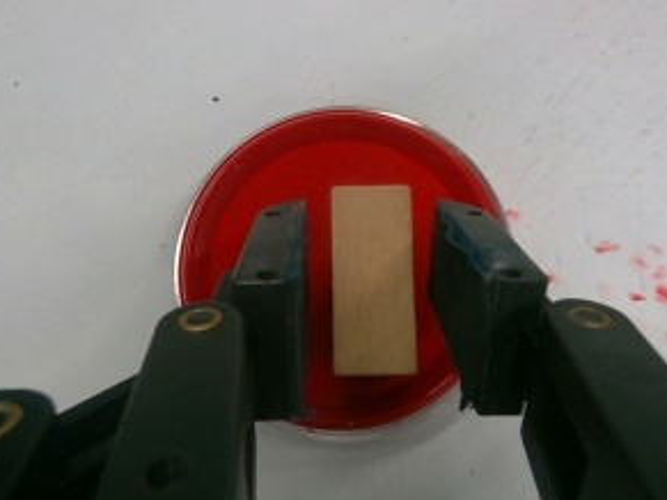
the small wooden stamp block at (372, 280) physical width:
16 mm
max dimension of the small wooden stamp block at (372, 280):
37 mm
